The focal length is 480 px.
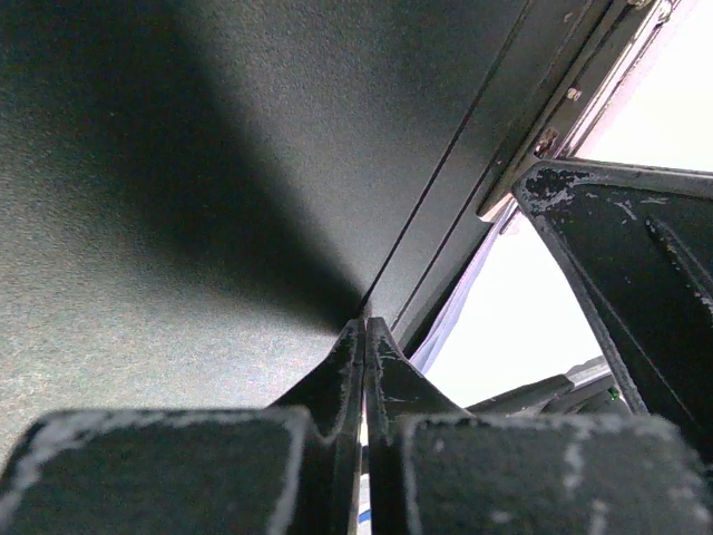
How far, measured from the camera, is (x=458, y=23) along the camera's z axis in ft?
0.32

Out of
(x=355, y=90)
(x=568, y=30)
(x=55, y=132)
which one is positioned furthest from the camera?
(x=568, y=30)

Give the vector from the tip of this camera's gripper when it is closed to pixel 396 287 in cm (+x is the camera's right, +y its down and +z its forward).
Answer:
(1.0, -1.3, 0.5)

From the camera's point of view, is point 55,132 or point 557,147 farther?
point 557,147

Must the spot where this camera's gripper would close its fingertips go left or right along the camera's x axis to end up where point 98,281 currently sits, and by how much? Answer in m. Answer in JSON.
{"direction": "left", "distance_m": 0.051}

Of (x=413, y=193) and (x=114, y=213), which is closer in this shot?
(x=114, y=213)

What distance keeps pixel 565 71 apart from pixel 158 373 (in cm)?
13.2

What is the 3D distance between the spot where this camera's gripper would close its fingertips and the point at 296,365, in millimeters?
24

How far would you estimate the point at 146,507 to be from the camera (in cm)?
3.0

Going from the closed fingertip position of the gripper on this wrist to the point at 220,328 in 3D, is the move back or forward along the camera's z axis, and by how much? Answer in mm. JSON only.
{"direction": "back", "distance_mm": 31}

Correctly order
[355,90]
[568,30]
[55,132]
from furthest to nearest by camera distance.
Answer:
[568,30] > [355,90] > [55,132]

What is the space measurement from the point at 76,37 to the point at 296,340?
0.311 ft

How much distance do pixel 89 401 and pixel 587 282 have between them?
0.12 meters

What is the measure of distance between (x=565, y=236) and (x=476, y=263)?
0.05m

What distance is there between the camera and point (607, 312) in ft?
0.38

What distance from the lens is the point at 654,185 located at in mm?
108

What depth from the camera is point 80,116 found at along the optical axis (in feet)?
0.23

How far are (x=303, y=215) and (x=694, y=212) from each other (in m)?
0.09

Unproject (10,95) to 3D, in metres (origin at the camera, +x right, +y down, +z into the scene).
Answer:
(-0.047, -0.023, 0.066)

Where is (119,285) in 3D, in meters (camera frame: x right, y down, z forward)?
(-0.046, 0.004, 0.094)

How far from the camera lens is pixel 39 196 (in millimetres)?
76

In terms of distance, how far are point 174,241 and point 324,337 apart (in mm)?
66

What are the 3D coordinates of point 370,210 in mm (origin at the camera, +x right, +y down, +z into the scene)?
(4, -14, 121)

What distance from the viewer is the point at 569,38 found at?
12.0cm

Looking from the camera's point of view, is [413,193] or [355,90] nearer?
[355,90]

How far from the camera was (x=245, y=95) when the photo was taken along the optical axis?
8.2 cm

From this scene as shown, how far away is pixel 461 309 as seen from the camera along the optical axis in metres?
0.19
